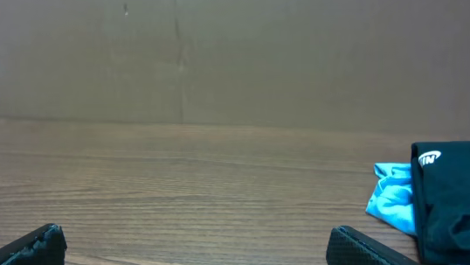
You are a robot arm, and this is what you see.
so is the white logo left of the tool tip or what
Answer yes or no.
No
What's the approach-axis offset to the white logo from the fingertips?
Ignoring sideways offset, the white logo is ahead of the fingertips along the tool axis by 9.4 inches.
